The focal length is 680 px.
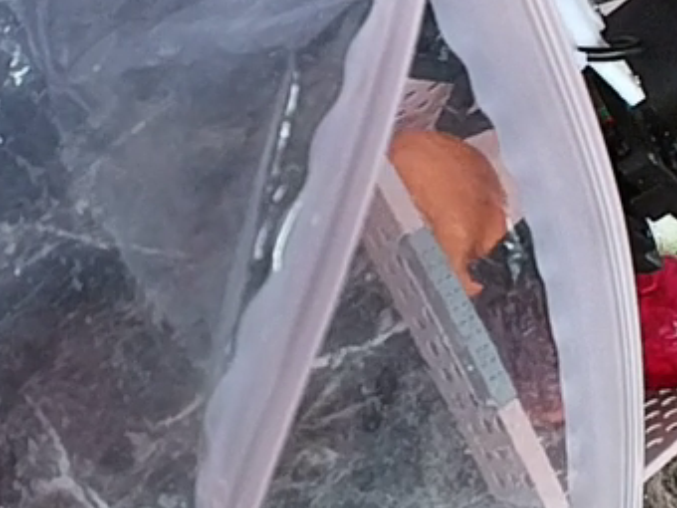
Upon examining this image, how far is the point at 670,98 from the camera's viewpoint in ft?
0.761

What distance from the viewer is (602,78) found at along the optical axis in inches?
9.11

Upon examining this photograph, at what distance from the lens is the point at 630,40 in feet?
0.766

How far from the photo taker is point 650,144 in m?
0.229

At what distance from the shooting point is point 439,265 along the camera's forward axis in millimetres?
277
